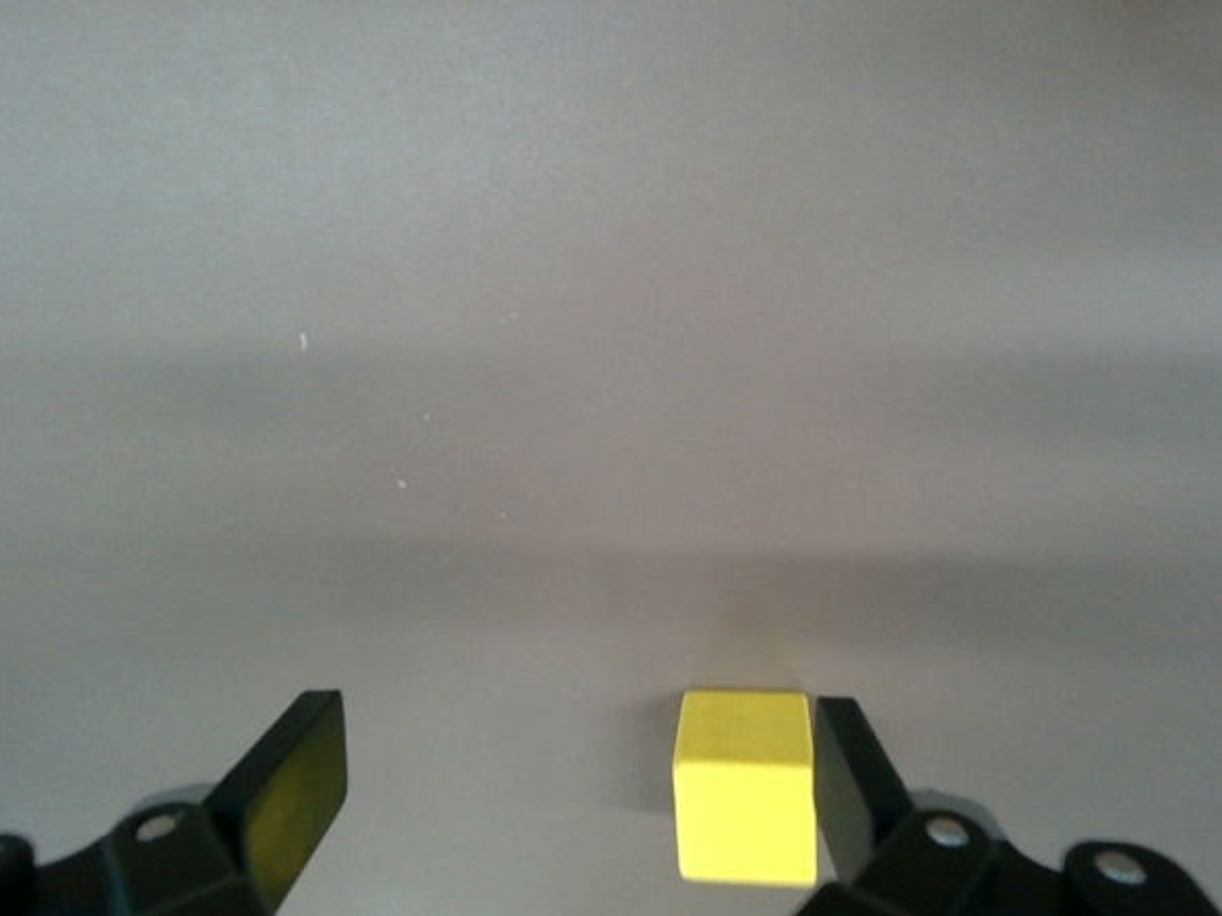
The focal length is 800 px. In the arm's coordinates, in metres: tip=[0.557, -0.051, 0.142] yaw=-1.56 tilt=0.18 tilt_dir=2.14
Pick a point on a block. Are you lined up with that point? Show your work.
Block: at (743, 764)
Spot straight below the gripper: (665, 500)
Gap right in the image ≈ 0.031 m
Gap up in the image ≈ -0.083 m
Image right, in the arm's axes = (cos(yaw), sin(yaw)) = (cos(-1.56), sin(-1.56)) = (0.011, -1.000)
Image up, in the arm's axes = (-sin(yaw), cos(yaw)) = (1.000, 0.011)
Move = gap right × image right + gap up × image up = 0.031 × (0.011, -1.000) + (-0.083) × (1.000, 0.011) = (-0.083, -0.032) m
New position = tip + move = (0.557, -0.051) + (-0.083, -0.032) = (0.474, -0.083) m
Length of the move = √((-0.083)² + (-0.032)²) = 0.089 m
Lined up (within 0.02 m)? 0.089 ≥ 0.02, so no
